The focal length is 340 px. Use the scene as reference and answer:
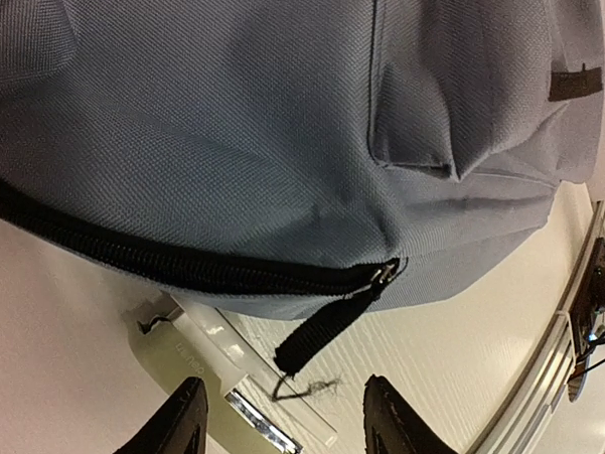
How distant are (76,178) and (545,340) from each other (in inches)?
16.43

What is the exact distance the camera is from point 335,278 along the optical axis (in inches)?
4.29

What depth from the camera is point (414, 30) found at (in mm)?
95

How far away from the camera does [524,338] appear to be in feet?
0.912

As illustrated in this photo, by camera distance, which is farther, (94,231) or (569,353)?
(569,353)

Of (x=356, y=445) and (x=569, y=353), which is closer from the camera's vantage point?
(x=356, y=445)

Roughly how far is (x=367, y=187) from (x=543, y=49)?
0.073 meters

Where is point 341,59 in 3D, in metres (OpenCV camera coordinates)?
(0.013, -0.052, 0.098)

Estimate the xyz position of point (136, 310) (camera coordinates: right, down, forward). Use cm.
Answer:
(-7.2, 3.7, 13.5)

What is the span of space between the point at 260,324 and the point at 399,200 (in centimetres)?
9.1

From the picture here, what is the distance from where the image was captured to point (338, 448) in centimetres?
17.2

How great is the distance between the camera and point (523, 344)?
0.276 meters

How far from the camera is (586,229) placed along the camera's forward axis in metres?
0.404

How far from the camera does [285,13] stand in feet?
0.311

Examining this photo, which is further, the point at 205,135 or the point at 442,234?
the point at 442,234

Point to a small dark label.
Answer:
(576,83)

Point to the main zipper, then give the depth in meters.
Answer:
(128,251), 0.086 meters

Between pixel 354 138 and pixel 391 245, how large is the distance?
0.037m

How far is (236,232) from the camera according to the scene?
102mm
